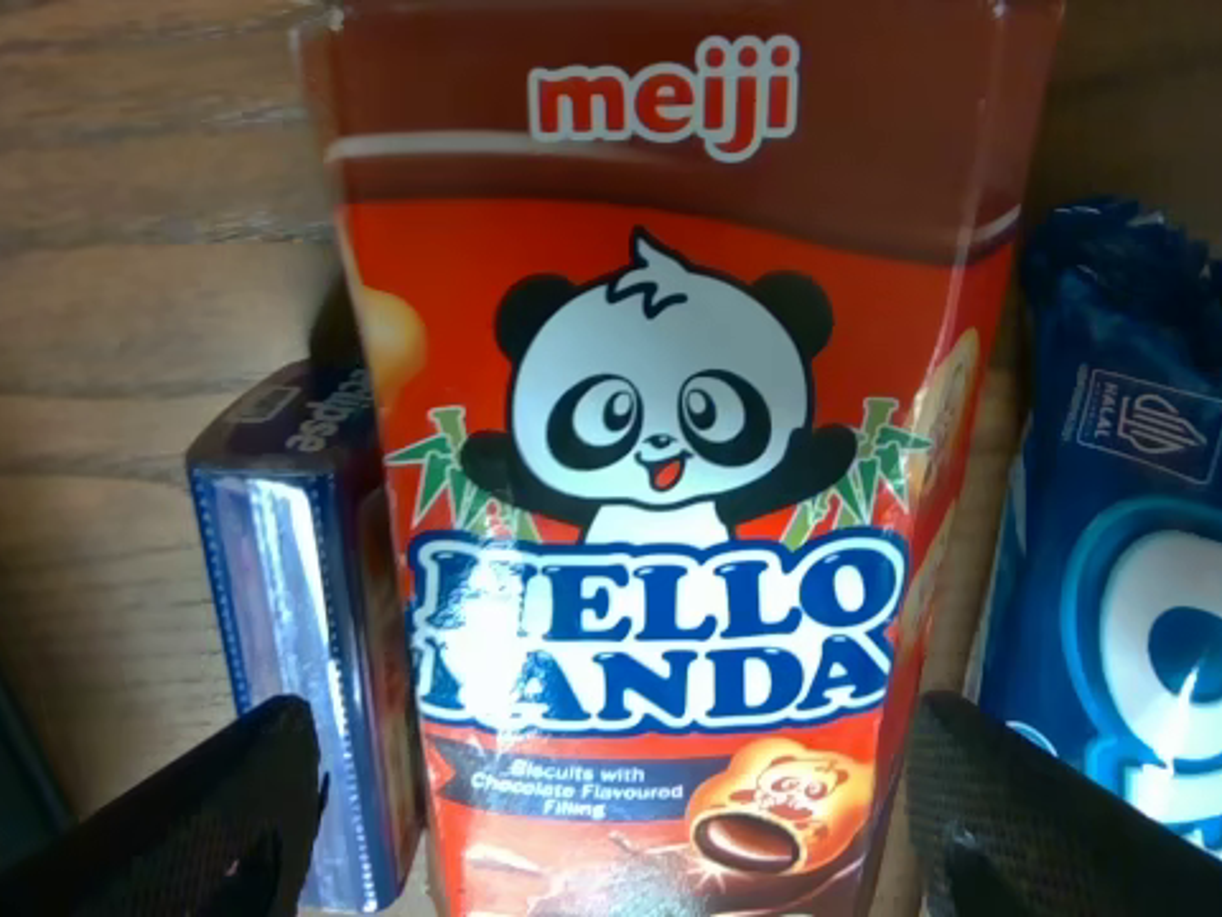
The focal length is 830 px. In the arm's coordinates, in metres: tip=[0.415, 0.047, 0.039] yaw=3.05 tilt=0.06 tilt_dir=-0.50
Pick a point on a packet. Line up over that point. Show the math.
Packet: at (1210, 543)
Where the gripper would land: (602, 720)
Error right in the image: about 0.070 m
Error up in the image: about 0.024 m
Image right, in the arm's axes = (cos(yaw), sin(yaw)) = (cos(3.05), sin(3.05)) = (-0.996, 0.091)
Image up, in the arm's axes = (-sin(yaw), cos(yaw)) = (-0.091, -0.996)
Move = error right * image right + error up * image up = 0.070 * (-0.996, 0.091) + 0.024 * (-0.091, -0.996) = (-0.072, -0.018) m
Target = tip + move = (0.415, 0.047) + (-0.072, -0.018) = (0.343, 0.029) m
Length of the move = sqrt((-0.072)^2 + (-0.018)^2) = 0.074 m
Lined up before the move (within 0.02 m)? 0.074 >= 0.02, so no
